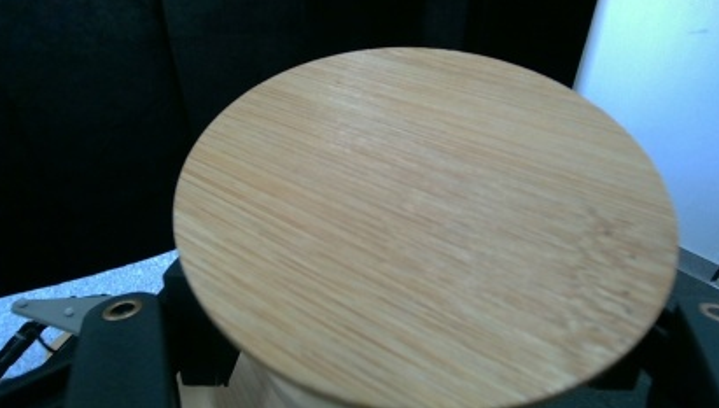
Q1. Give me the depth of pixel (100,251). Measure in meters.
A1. 1.1 m

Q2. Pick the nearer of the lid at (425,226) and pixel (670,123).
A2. the lid at (425,226)

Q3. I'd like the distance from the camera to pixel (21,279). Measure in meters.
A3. 1.0 m

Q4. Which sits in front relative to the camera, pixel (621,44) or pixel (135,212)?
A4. pixel (135,212)

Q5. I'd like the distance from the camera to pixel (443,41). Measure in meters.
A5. 1.4 m

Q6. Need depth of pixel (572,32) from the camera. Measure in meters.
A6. 1.3 m

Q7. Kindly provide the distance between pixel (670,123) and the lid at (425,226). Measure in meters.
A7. 1.8 m

